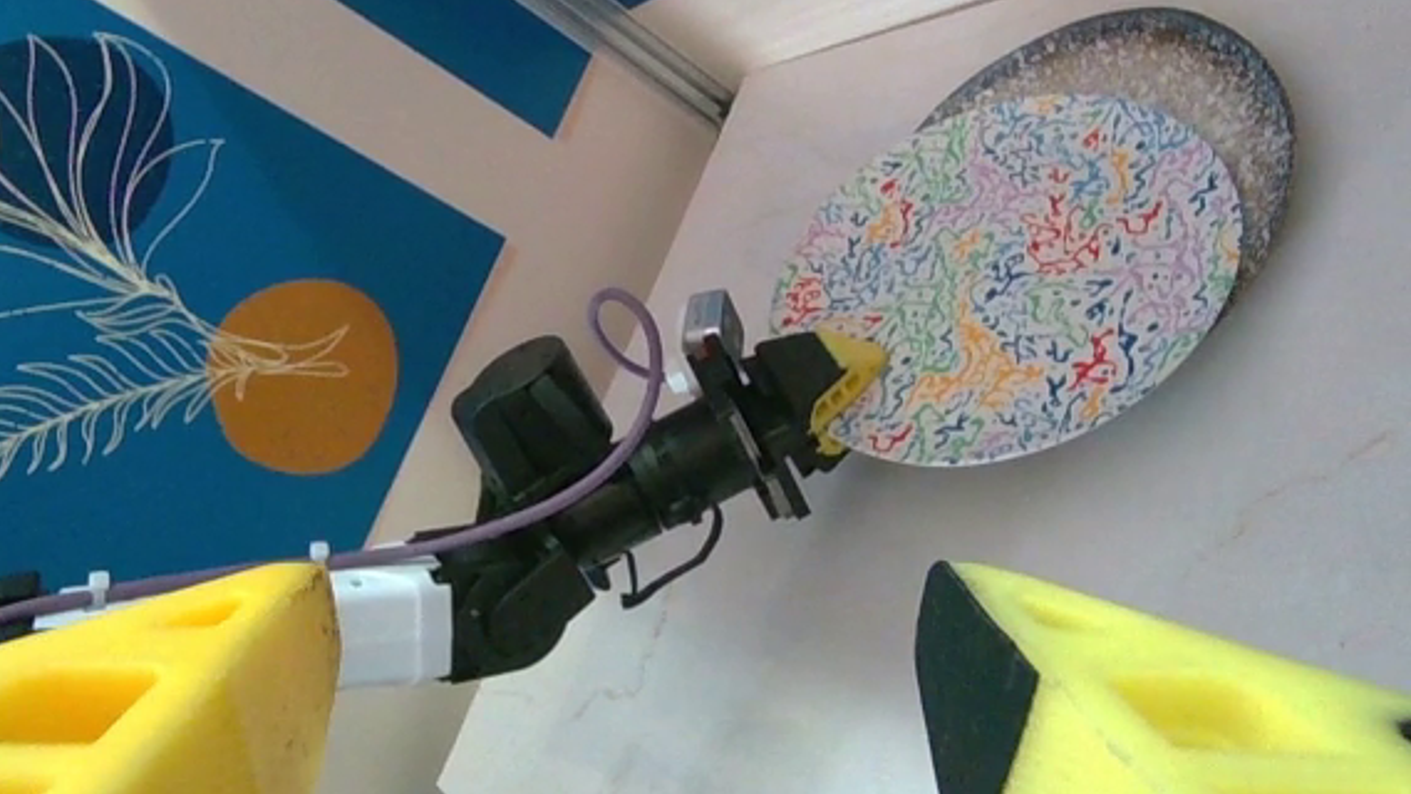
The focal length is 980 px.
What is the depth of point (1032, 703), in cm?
7.0
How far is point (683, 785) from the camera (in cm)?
59.0
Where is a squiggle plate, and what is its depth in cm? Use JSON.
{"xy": [1037, 256], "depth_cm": 52.7}
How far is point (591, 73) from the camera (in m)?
0.966
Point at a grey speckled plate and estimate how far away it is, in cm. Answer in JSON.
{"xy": [1164, 58], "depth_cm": 54.6}
